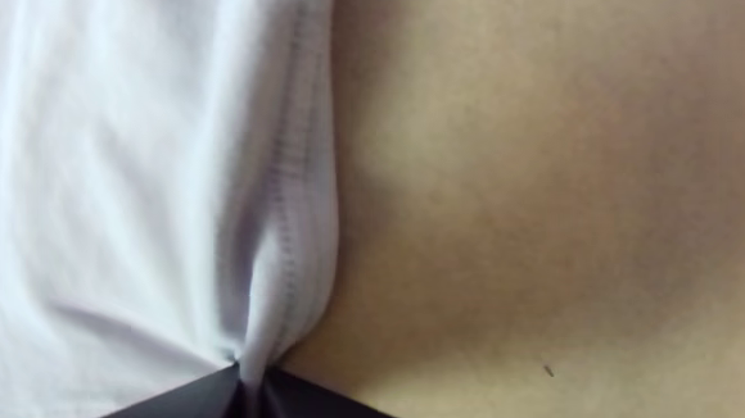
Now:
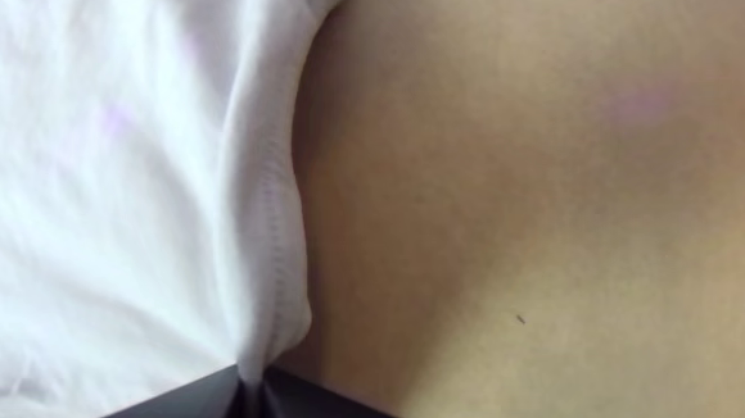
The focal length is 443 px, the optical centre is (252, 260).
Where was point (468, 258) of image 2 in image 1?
[492, 286]
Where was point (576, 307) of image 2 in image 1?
[615, 358]
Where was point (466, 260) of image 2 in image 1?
[490, 289]
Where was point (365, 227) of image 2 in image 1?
[354, 230]
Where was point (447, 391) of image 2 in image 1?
out of view
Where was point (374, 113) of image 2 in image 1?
[378, 65]
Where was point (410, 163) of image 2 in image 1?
[426, 144]
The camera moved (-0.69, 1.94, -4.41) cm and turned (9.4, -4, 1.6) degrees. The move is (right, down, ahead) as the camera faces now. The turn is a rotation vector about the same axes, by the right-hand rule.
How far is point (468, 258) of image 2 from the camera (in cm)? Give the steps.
In image 1: (492, 286)
Lens distortion: too large to triangulate
Depth ~ 12.9 cm
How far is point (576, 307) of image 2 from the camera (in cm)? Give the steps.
In image 1: (615, 358)
Lens distortion: too large to triangulate
Depth ~ 11.4 cm
